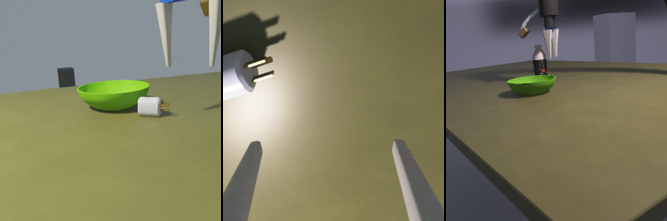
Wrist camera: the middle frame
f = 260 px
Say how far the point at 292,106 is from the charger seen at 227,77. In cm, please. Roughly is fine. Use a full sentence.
Measured point to point, the point at 292,106 and the charger seen at 227,77 are 8 centimeters apart.
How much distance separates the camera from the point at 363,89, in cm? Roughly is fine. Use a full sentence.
The point at 363,89 lies at roughly 24 centimeters from the camera.
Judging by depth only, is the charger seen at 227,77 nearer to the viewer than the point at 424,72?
Yep.
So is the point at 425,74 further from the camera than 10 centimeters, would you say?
Yep.
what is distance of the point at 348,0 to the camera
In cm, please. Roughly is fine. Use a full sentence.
The range from the camera to the point at 348,0 is 19 centimeters.
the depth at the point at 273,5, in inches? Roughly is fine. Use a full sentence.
The point at 273,5 has a depth from the camera of 7 inches.
